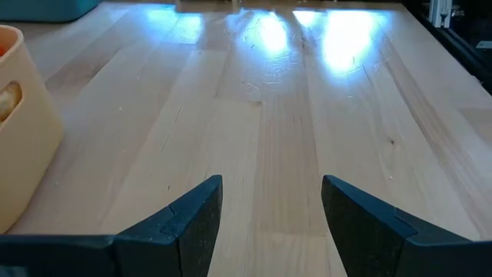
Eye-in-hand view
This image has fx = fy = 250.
axial distance tip to the yellow bin at x=31, y=128: 5.3 cm
up/down move to align with the yellow bin at x=31, y=128 (tool frame): 0.9 cm up
